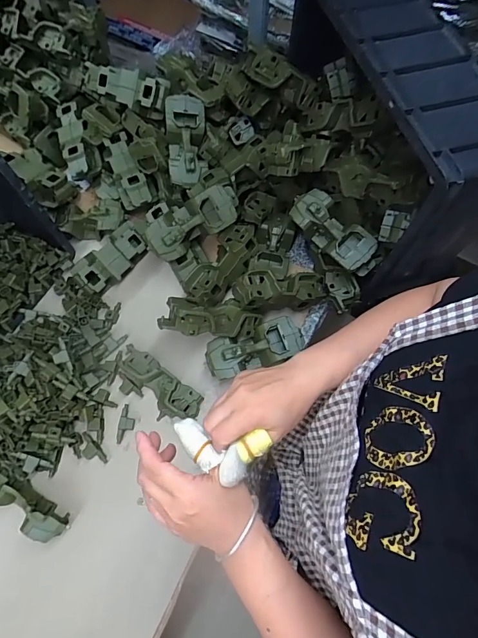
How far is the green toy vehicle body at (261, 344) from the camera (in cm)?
70.5
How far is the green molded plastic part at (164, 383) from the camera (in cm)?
69.2
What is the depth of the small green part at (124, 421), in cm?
67.4
